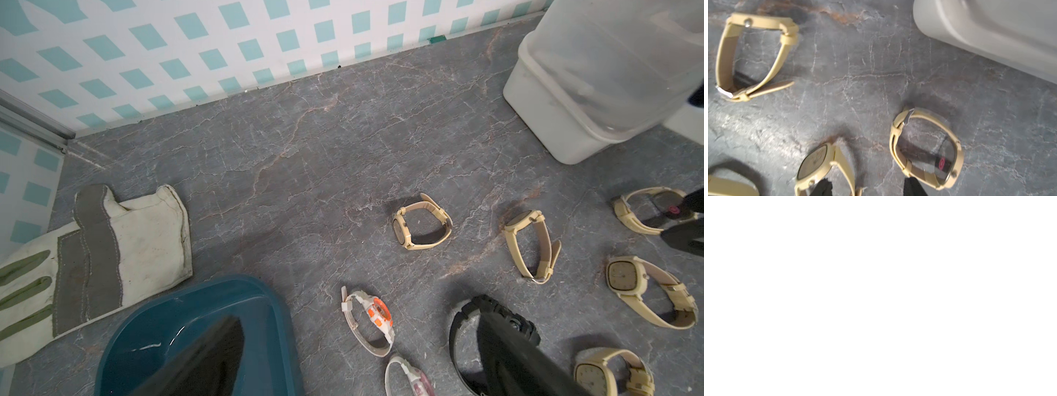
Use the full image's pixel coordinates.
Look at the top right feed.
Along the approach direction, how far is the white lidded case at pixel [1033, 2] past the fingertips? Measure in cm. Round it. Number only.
2
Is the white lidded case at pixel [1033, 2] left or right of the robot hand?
right
